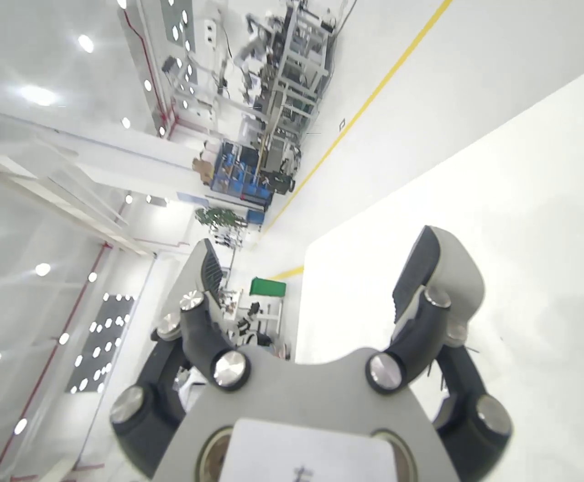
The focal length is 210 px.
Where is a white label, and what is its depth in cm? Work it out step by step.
Pixel: (301, 451)
Endpoints: (227, 450), (394, 450)
Span in pixels = 394 − 227 = 167 px
Real span ≈ 3.5 cm
Depth = focal length × real span / span in pixels = 210 × 3.5 / 167 = 4.4 cm
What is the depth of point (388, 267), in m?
0.394
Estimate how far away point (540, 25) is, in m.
0.830
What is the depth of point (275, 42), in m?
3.273
